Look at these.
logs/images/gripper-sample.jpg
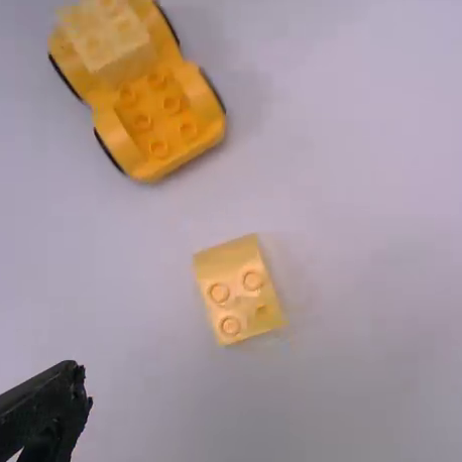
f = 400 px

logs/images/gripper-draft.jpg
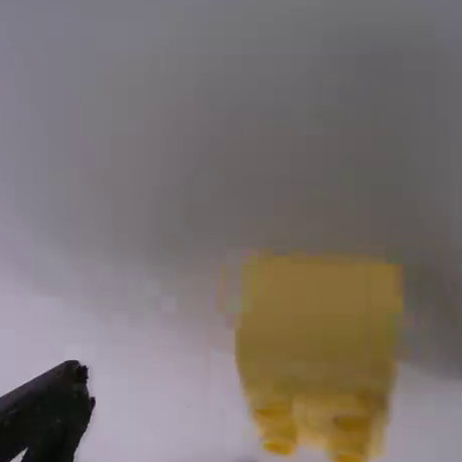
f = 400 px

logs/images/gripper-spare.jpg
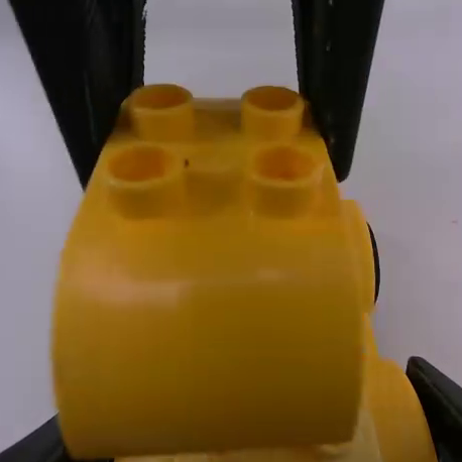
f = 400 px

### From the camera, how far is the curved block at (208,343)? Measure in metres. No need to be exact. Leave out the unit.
0.04

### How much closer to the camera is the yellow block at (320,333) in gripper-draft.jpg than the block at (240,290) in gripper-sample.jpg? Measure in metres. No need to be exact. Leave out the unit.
0.09

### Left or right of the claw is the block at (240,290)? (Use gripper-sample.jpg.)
left

